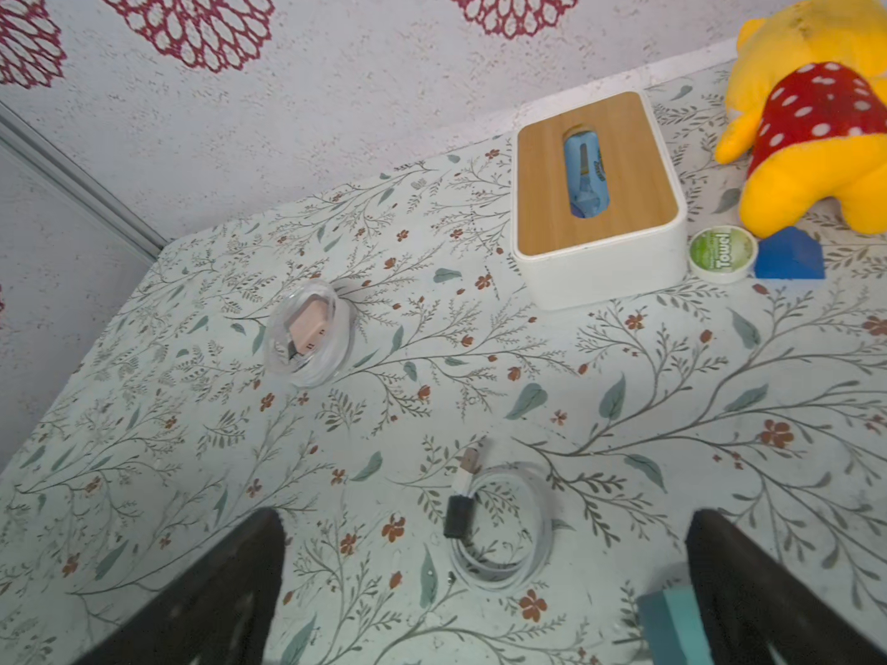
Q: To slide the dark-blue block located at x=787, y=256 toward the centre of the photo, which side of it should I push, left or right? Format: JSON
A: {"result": "right"}
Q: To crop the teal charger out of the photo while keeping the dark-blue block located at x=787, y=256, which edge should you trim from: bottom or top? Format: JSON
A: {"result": "bottom"}
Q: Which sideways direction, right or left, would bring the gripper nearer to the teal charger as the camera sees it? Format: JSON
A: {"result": "right"}
